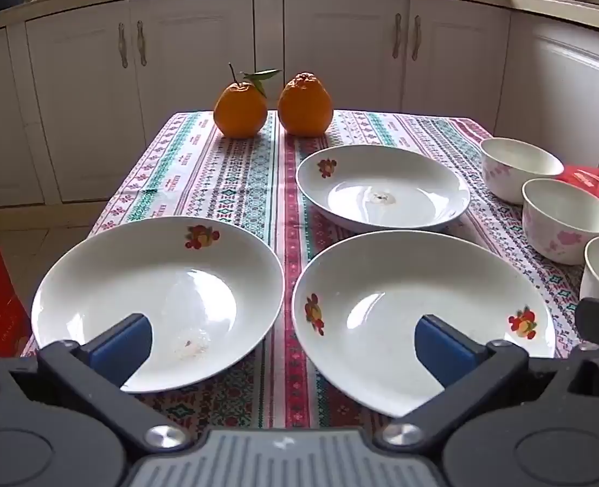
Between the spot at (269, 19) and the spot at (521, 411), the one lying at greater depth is the spot at (269, 19).
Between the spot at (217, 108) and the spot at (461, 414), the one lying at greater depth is the spot at (217, 108).
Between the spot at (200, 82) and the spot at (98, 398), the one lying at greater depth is the spot at (200, 82).
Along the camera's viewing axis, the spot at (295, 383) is 24.1 centimetres out.
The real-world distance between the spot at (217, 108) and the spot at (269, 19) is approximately 66.8 centimetres.
